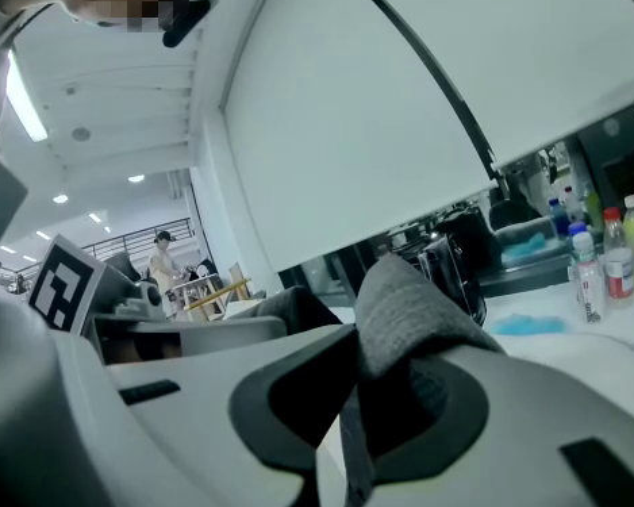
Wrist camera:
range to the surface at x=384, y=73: 472 millimeters
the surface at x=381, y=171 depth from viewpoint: 620 millimeters
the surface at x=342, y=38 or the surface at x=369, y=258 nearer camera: the surface at x=342, y=38
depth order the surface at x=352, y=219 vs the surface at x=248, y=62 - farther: the surface at x=248, y=62
